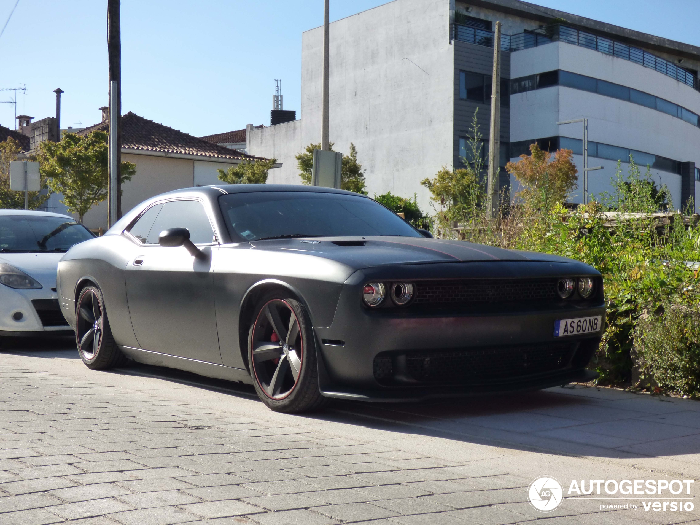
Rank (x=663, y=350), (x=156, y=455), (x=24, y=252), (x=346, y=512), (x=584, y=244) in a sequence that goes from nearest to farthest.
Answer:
(x=346, y=512), (x=156, y=455), (x=663, y=350), (x=584, y=244), (x=24, y=252)

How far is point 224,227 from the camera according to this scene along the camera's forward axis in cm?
544

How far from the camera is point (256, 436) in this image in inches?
165

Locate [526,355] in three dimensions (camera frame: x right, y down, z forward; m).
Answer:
(1.03, 0.54, 4.66)

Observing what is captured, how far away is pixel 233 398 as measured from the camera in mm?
5430

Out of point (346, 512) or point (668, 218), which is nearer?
point (346, 512)

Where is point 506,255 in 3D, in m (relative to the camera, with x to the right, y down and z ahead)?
(0.94, -0.04, 4.80)

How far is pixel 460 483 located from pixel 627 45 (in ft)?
160

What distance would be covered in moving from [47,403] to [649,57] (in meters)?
49.9

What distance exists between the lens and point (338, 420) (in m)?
4.66

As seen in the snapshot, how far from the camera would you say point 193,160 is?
37.6 meters

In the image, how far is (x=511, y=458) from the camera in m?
3.79

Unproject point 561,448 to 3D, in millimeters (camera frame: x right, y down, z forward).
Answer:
(1040, 916, 3939)

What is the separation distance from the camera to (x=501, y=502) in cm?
309

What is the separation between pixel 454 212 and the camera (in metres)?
8.80

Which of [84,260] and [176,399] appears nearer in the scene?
[176,399]

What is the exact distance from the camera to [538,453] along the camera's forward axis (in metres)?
3.87

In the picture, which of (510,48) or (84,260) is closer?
(84,260)

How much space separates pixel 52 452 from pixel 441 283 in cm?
213

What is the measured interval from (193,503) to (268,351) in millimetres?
1840

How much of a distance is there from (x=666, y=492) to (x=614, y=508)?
333mm

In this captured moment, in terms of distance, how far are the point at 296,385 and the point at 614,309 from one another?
8.28 feet

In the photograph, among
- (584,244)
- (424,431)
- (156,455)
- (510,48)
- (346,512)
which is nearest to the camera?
(346,512)
